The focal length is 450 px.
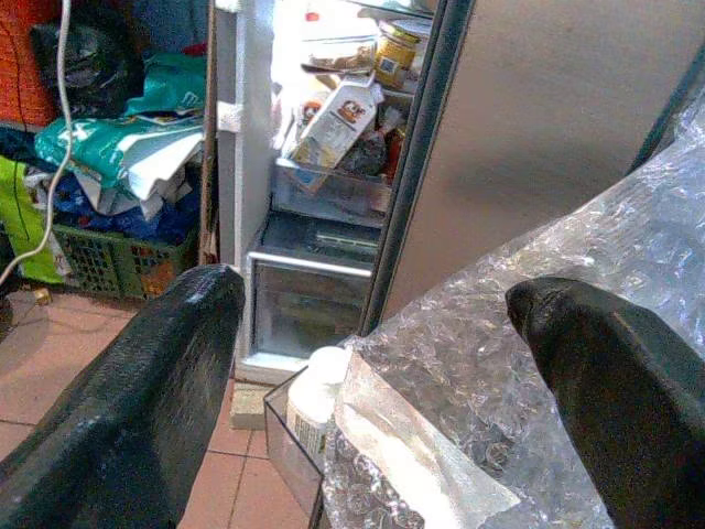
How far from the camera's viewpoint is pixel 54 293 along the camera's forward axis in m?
1.016

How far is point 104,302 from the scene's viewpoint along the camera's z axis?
40.17 inches

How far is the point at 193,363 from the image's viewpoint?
7.1cm

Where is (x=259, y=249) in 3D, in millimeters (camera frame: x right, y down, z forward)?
(-149, -12, 711)

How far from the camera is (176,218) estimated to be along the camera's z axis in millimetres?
875

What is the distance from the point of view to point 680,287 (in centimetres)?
9.8

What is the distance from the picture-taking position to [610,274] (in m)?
0.099

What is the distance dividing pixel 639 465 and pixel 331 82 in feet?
2.297

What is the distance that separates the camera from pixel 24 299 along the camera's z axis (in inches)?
38.80

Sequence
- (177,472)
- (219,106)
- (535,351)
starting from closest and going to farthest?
1. (177,472)
2. (535,351)
3. (219,106)

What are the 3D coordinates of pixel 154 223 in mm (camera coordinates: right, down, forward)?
(-392, -67, 878)

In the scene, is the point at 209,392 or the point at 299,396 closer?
the point at 209,392

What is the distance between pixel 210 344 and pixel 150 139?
0.740 meters

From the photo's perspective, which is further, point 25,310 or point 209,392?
point 25,310

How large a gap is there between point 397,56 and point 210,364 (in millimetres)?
714

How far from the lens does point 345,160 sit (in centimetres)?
72.0

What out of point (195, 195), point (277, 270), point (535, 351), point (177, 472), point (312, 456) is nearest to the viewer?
point (177, 472)

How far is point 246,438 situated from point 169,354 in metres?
0.861

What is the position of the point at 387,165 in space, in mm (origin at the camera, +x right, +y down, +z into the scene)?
(56, -149, 729)

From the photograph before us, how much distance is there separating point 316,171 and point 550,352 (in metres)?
0.672

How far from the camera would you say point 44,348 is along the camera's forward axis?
2.970ft

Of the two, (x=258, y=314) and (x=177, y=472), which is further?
(x=258, y=314)

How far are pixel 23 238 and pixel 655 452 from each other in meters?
1.101
